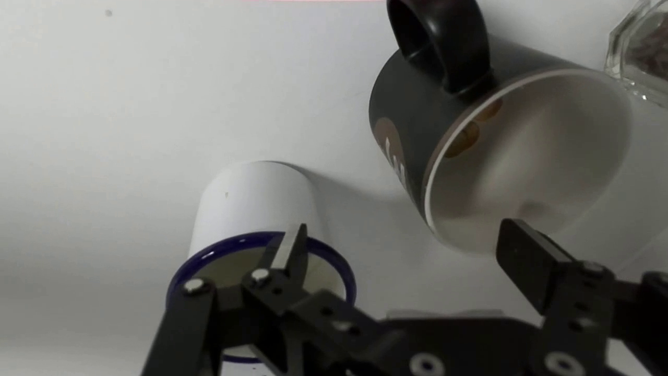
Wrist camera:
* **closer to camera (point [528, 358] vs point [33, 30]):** point [528, 358]
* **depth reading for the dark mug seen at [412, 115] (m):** 0.165
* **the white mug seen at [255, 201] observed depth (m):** 0.188
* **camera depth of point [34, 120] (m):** 0.192
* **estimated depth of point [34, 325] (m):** 0.265
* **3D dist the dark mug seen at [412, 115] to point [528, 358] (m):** 0.109
